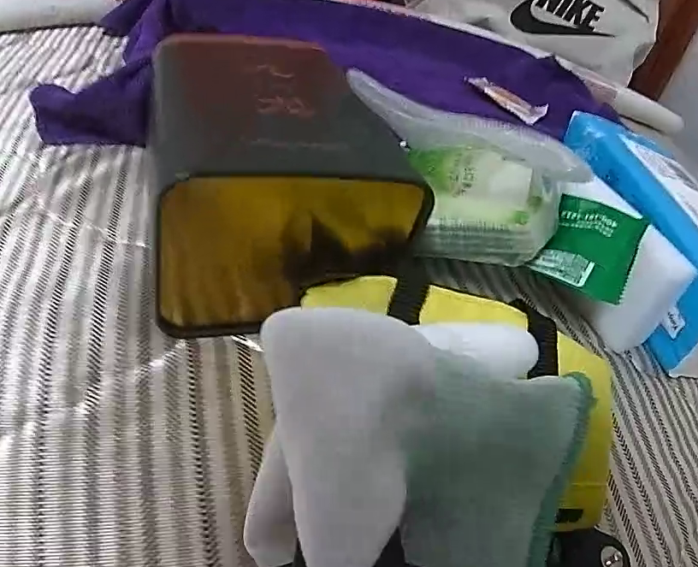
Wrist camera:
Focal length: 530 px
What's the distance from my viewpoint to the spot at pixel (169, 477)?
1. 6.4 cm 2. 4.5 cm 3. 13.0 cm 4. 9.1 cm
3
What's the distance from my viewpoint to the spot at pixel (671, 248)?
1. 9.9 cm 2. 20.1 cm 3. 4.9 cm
2
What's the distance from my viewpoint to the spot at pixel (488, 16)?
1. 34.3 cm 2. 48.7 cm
2
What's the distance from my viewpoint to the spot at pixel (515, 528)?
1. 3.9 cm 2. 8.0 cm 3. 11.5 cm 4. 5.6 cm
3
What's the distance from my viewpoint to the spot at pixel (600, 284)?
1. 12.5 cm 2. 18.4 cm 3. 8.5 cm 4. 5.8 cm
2
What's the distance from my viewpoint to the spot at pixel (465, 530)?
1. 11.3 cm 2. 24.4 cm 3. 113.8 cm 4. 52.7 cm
1
